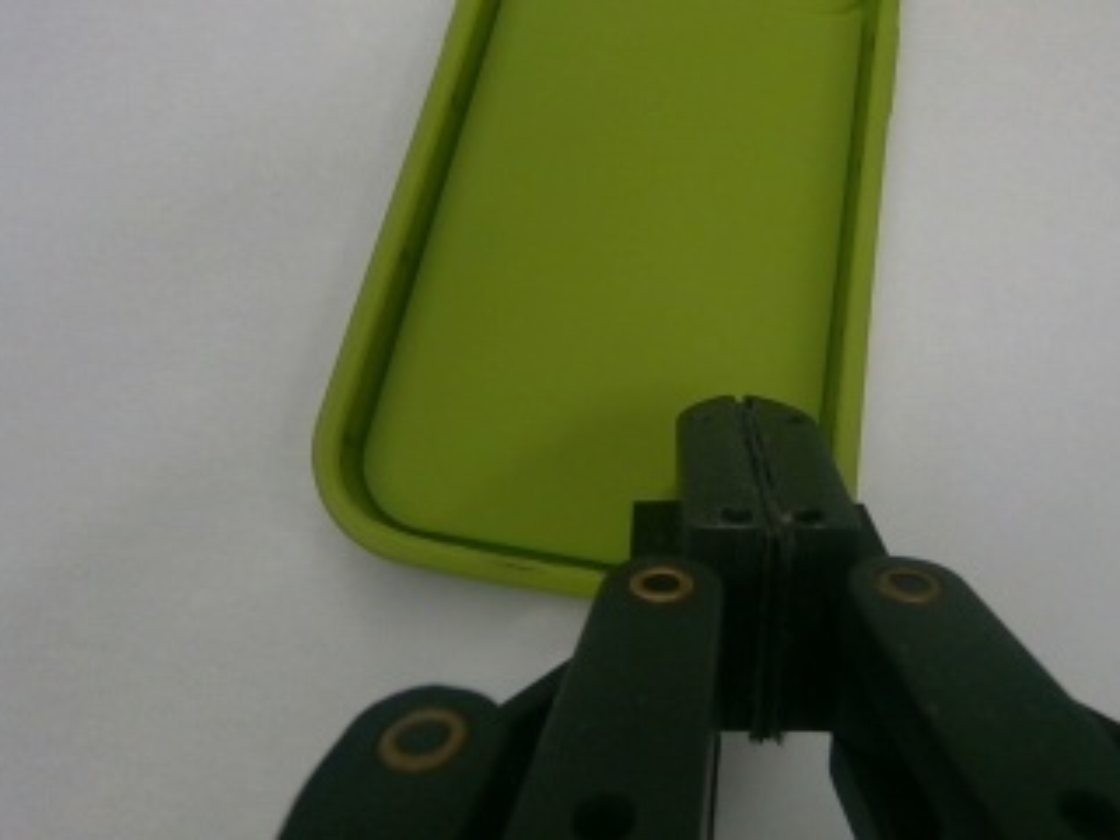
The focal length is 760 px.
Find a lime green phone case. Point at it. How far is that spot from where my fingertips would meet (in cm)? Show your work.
Where the fingertips would meet: at (727, 470), depth ~ 11.4 cm
Lime green phone case: at (621, 267), depth ~ 12.7 cm
Forward = object depth - fingertip depth = 12.7 - 11.4 = 1.3 cm
Right of the fingertips ~ -1.7 cm
Down from the fingertips ~ -3.3 cm
Distance = sqrt(forward**2 + right**2 + down**2) = sqrt(1.3**2 + (-1.7)**2 + (-3.3)**2) = 3.9 cm
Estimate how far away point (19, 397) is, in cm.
11.3
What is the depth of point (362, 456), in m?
0.113
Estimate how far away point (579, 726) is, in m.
0.051
